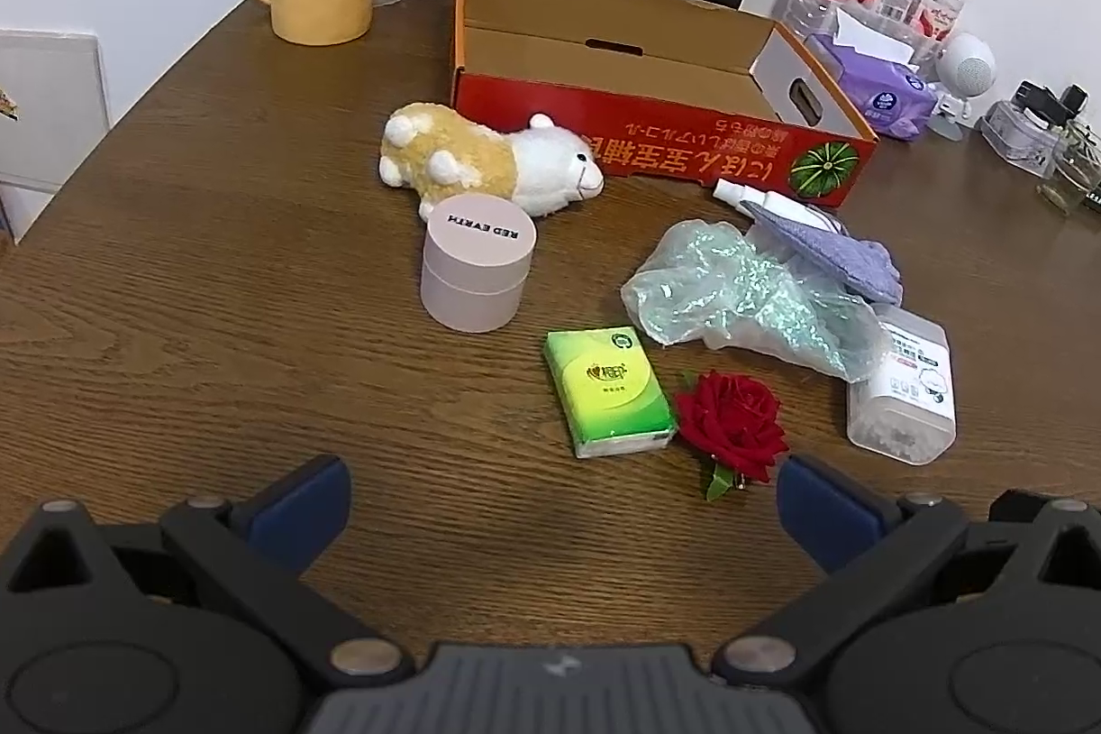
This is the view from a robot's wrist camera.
1. Depth reading at the plush alpaca?
14.6 inches
2. Teleop here, how wide is the pink jar so I can set the jaws?
2.2 inches
3. I need the actual distance from the pink jar at (475, 264) to the plush alpaca at (495, 158), not the on-screen one.
3.3 inches
